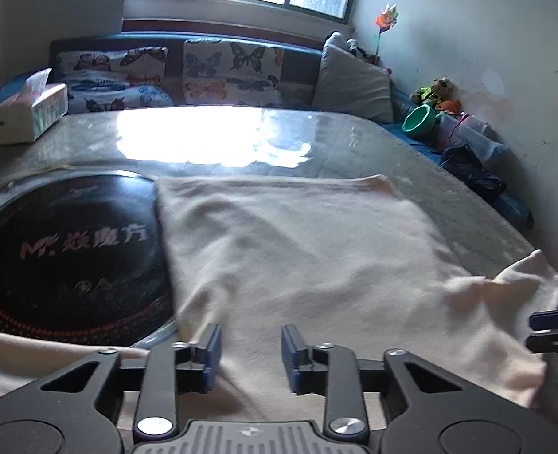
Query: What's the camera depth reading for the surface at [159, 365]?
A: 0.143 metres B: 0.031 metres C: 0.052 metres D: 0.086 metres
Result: D
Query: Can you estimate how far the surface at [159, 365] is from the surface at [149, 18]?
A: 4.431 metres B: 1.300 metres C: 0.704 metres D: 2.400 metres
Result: D
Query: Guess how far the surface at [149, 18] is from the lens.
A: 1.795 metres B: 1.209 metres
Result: A
